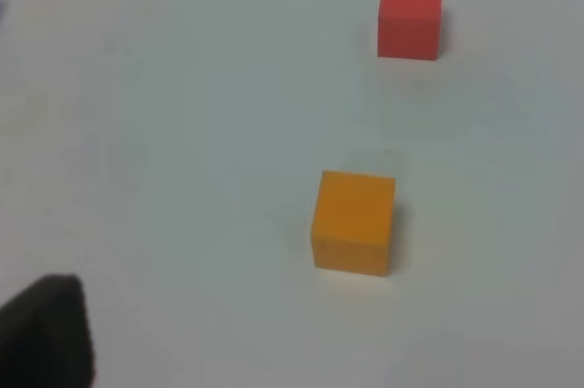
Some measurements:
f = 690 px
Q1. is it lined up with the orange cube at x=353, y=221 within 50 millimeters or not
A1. No.

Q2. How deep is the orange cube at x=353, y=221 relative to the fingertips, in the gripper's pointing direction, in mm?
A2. 209

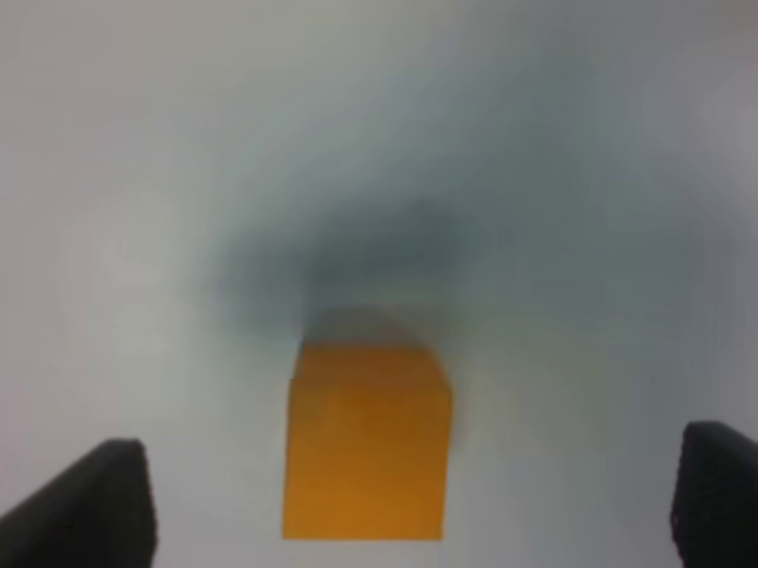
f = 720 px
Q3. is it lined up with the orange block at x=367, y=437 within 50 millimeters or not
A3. Yes.

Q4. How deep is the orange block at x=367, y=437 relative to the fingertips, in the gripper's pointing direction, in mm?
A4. 43

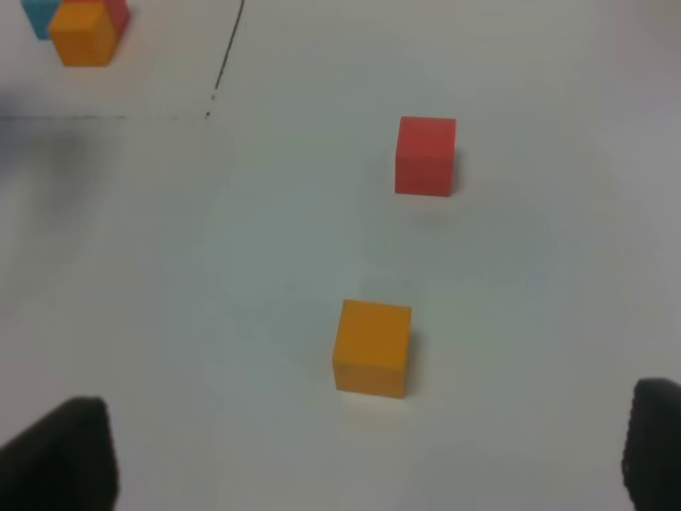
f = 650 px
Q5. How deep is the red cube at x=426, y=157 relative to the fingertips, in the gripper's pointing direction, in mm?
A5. 336

